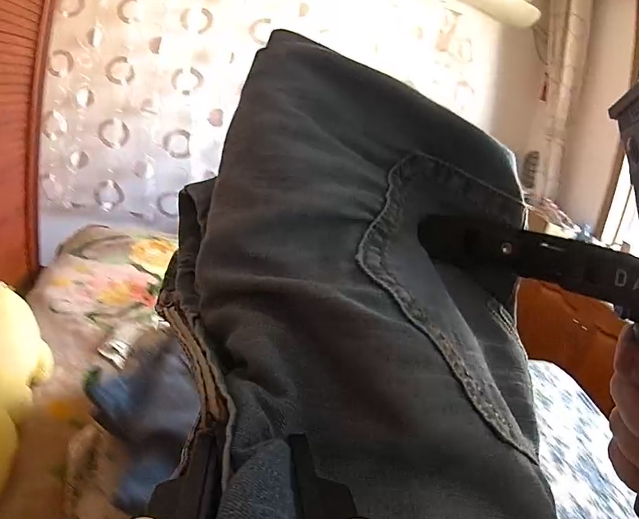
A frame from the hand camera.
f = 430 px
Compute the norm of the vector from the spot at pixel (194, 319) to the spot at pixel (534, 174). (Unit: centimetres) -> Roughly 247.8 cm.
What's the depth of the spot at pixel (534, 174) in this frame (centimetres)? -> Roughly 220.2 cm.
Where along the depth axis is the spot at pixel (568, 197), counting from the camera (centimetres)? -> Roughly 206.9 cm.
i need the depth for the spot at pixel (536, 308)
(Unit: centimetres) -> Roughly 178.2 cm.
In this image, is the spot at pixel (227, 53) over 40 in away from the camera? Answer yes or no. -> Yes.
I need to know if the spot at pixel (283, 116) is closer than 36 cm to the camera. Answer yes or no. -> Yes.
